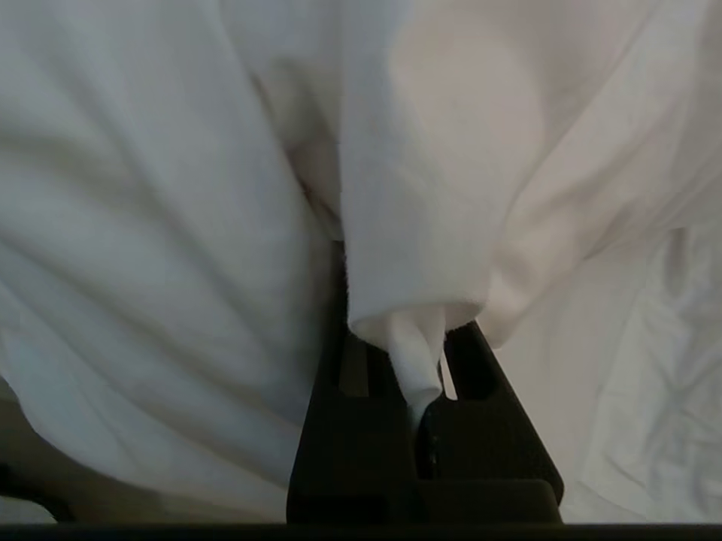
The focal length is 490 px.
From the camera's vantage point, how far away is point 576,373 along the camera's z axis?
41.7 centimetres

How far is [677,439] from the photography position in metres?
0.417

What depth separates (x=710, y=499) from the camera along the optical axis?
0.410 m

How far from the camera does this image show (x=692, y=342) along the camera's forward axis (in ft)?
1.479

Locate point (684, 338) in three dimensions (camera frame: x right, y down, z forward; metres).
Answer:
(0.304, 0.064, 0.457)

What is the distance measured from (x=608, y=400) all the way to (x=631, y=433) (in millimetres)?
35

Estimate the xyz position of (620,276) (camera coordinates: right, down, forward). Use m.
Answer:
(0.252, 0.006, 0.472)

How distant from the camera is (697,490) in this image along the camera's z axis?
0.411 m

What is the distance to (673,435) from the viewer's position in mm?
418

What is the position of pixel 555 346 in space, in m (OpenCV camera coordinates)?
(0.166, 0.065, 0.417)

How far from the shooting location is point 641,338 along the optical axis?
453mm

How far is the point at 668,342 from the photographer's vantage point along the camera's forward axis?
1.504ft

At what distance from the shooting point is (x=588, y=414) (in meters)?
0.410

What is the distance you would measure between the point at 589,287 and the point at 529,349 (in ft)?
0.324
